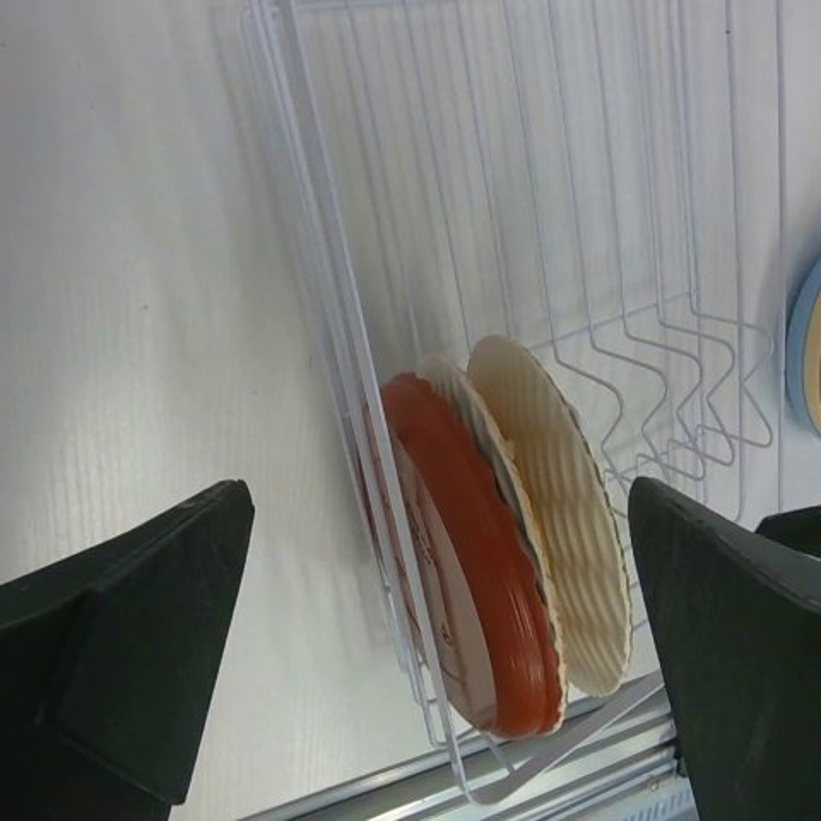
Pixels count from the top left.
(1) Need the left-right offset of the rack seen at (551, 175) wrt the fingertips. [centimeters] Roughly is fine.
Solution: Right by 7 cm
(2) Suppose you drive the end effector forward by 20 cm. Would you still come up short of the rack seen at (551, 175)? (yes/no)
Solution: Yes
